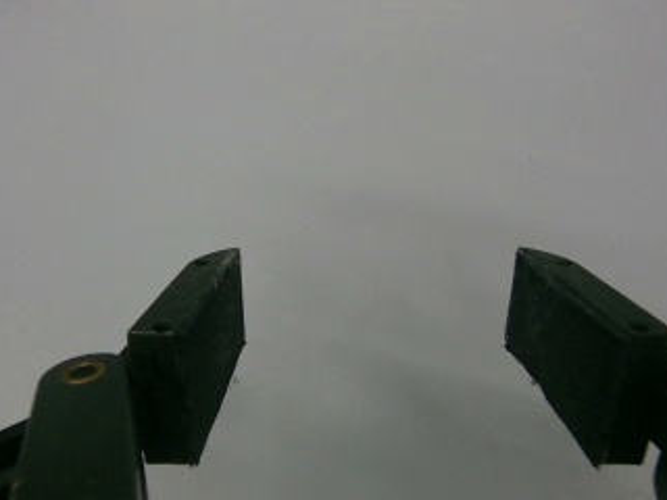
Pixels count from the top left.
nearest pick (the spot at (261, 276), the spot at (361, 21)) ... spot at (261, 276)
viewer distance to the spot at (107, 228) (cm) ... 16
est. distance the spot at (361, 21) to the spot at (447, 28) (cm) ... 5
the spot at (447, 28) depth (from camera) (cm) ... 25
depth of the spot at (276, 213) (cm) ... 17
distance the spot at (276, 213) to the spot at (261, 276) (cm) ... 3
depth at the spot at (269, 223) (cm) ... 16
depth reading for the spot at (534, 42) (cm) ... 24
